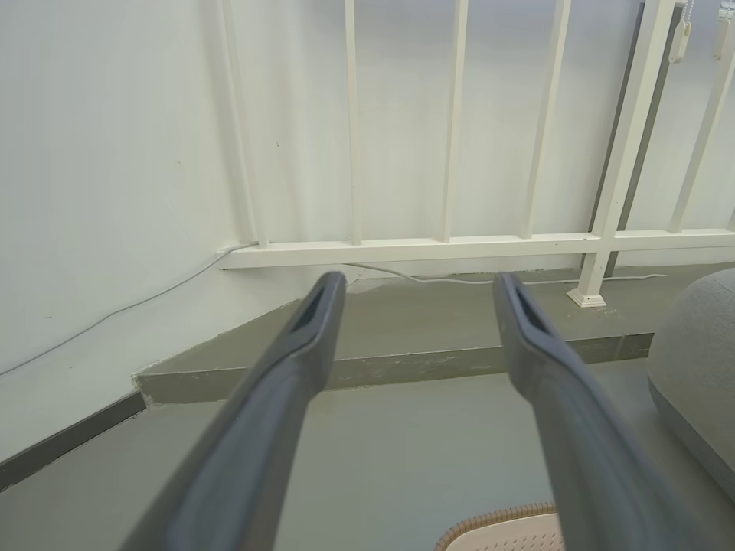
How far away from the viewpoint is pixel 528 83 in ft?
2.919

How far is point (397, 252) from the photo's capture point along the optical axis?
79.1 cm

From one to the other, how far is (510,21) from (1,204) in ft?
3.294

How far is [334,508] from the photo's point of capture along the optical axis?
1.850 feet

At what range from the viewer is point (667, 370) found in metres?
0.575

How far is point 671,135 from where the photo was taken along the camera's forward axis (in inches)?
35.06

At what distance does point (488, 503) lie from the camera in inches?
21.67

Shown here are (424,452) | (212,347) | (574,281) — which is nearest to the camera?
(424,452)

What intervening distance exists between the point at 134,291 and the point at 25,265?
0.153 metres

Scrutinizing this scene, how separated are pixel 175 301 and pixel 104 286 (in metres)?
0.124

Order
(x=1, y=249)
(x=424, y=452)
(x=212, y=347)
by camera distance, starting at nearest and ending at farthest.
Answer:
(x=1, y=249)
(x=424, y=452)
(x=212, y=347)

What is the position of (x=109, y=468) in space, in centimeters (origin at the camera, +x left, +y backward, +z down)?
(41.9, -63.9, 31.5)

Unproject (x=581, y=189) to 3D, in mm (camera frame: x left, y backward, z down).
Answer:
(-622, -1027, -252)

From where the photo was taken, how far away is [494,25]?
0.823m

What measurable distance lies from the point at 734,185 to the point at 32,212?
1.523 metres

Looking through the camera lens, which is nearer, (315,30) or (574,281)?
(315,30)

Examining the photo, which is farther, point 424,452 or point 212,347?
point 212,347

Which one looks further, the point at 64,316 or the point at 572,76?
the point at 572,76

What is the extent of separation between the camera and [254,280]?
85.2 cm

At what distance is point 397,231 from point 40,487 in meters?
0.866

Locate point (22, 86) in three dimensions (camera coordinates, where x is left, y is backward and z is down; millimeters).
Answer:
(433, -476, -237)

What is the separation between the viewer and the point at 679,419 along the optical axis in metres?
0.556

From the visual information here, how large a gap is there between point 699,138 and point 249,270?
3.432ft
